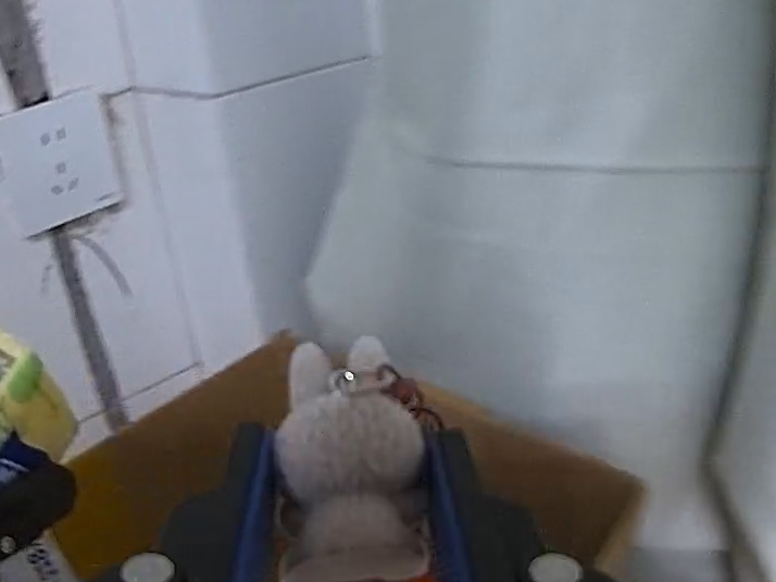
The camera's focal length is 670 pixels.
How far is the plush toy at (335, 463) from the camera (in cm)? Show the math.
True size ≈ 2.5 cm
Endpoints: (279, 466), (422, 460)
Apparent size = √((422 - 279)² + (466 - 460)²) = 143 px
Distance from the camera = focal length × true size / apparent size = 670 × 2.5 / 143 = 11.7 cm
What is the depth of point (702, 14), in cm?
19.6
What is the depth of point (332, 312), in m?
0.403
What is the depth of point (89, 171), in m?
0.464
